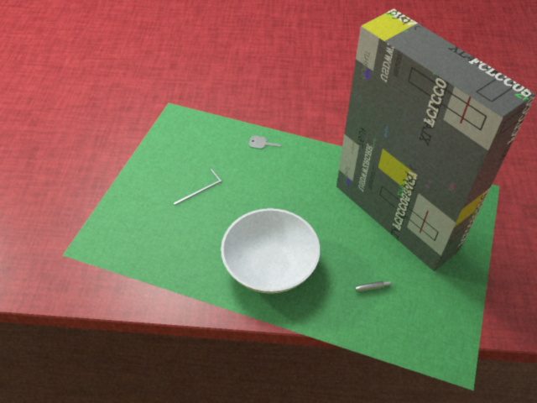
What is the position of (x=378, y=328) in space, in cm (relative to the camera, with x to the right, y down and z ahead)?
(14.1, 16.2, 71.4)

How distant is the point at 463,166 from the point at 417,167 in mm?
72

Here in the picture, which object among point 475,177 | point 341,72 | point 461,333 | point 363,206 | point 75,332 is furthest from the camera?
point 75,332

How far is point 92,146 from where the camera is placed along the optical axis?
91.3 centimetres

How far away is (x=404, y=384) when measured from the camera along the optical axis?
146.5 centimetres

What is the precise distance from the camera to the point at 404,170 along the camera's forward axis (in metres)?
0.706

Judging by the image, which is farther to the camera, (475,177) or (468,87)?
(475,177)

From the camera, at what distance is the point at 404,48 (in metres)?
0.610

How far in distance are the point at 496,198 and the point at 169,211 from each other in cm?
49.3

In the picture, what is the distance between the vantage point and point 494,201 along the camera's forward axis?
845 millimetres

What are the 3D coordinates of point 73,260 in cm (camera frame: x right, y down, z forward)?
(-27.1, 8.2, 77.6)

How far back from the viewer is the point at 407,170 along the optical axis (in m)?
0.701

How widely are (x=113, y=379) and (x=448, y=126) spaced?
3.902 feet

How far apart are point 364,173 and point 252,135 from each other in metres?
0.230

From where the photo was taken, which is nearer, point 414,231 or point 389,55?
point 389,55

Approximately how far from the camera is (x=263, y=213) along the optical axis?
0.781 metres

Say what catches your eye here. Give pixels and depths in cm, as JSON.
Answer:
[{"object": "bowl", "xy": [270, 250], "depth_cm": 78.3}, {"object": "key", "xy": [260, 143], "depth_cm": 91.5}]

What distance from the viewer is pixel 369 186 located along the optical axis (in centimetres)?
78.7
